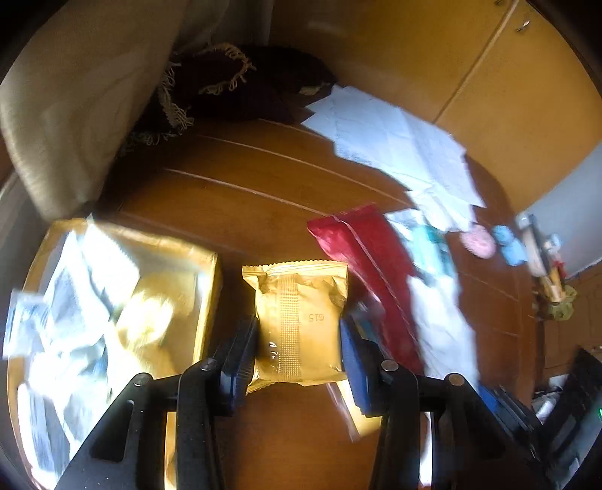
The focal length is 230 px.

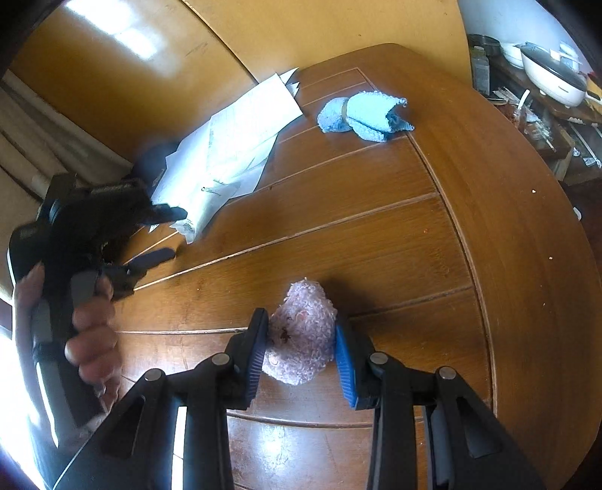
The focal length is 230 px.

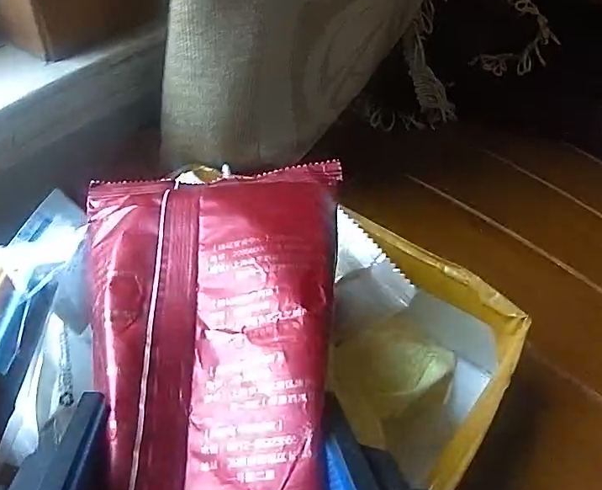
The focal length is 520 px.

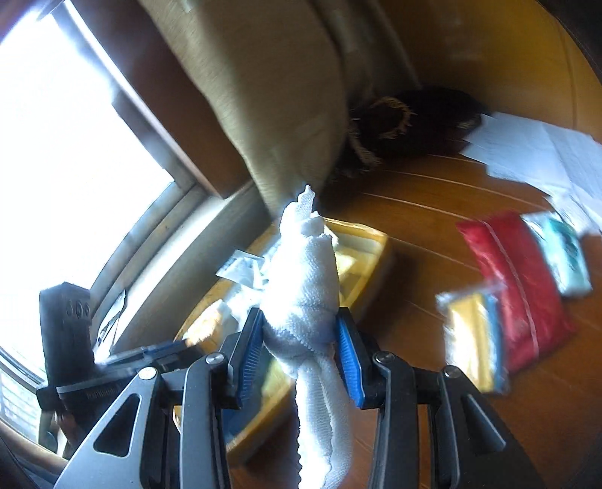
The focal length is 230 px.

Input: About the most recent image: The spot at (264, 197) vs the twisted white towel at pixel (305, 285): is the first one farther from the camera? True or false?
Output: true
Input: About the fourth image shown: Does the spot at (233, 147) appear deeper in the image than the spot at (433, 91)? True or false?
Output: false
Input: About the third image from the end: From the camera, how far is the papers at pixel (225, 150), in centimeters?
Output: 28.5
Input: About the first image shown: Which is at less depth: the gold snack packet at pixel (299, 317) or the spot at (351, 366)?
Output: spot at (351, 366)
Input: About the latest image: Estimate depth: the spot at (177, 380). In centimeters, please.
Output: 6.6
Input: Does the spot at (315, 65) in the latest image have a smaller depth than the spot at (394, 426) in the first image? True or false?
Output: false
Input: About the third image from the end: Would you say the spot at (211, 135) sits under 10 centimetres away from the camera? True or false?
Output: false
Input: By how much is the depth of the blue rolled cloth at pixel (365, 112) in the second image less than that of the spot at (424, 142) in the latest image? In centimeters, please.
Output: 16.7
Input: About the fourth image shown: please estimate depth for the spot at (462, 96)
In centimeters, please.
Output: 31.9
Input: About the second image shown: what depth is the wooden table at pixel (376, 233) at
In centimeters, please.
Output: 13.9
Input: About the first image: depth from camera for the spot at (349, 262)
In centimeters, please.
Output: 18.2
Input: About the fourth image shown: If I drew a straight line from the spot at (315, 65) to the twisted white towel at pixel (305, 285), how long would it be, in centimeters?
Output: 30.9
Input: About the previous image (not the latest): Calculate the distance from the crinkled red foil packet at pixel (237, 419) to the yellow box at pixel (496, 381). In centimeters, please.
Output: 9.9
